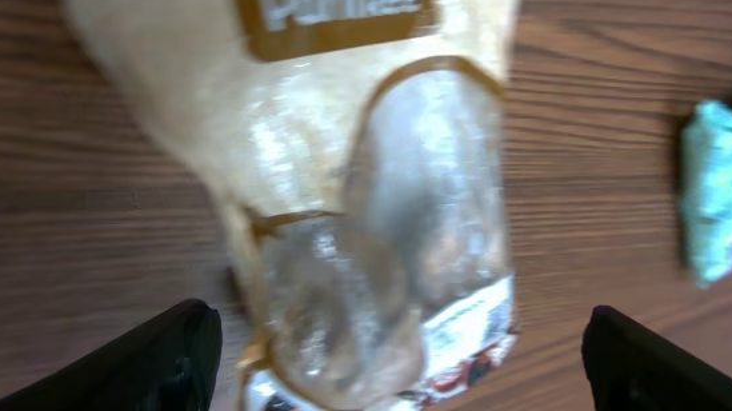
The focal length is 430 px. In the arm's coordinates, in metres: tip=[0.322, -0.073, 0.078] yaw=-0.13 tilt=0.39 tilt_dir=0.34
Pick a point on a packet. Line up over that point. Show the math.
Packet: at (271, 106)
Going straight down, the gripper lands at: (335, 221)
Error right in the image ≈ -0.018 m
Error up in the image ≈ 0.040 m
Image right, in the arm's axes = (cos(yaw), sin(yaw)) = (cos(-0.13), sin(-0.13)) = (0.992, -0.130)
Image up, in the arm's axes = (-sin(yaw), cos(yaw)) = (0.130, 0.992)
Move = error right × image right + error up × image up = -0.018 × (0.992, -0.130) + 0.040 × (0.130, 0.992) = (-0.013, 0.042) m
Target = tip + move = (0.322, -0.073) + (-0.013, 0.042) = (0.309, -0.031) m
Length of the move = √((-0.013)² + 0.042²) = 0.044 m
Lined up before moving (within 0.02 m)? 0.044 ≥ 0.02, so no
